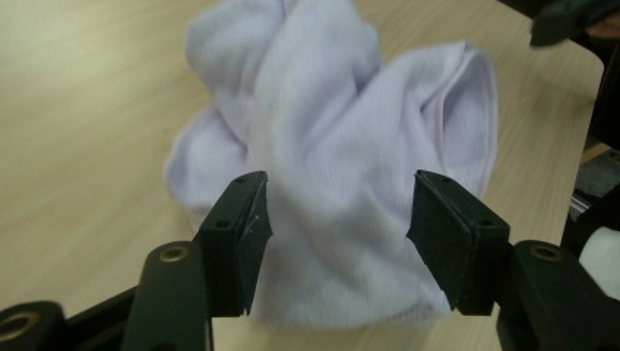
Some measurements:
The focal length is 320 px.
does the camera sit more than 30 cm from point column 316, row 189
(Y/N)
N

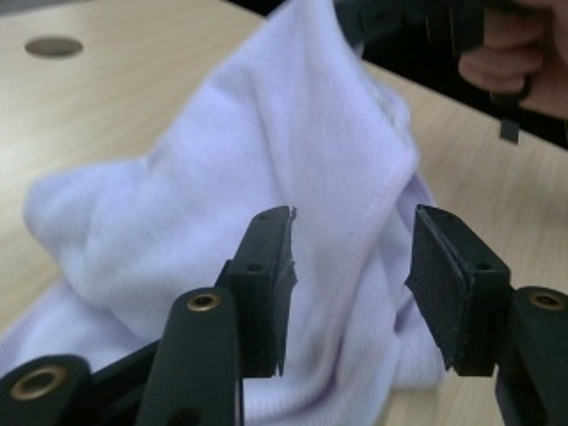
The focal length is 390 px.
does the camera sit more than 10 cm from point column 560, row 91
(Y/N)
Y

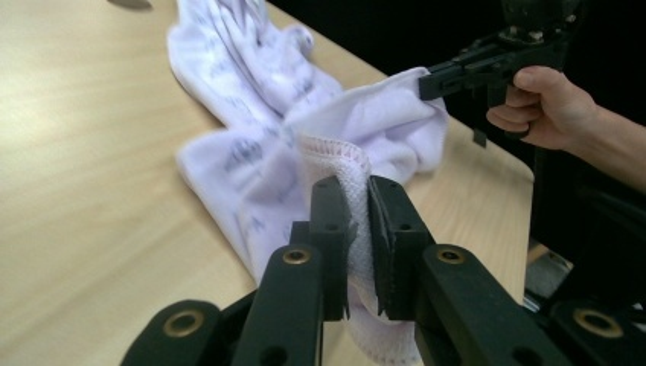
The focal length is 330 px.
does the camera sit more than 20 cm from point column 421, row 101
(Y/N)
Y

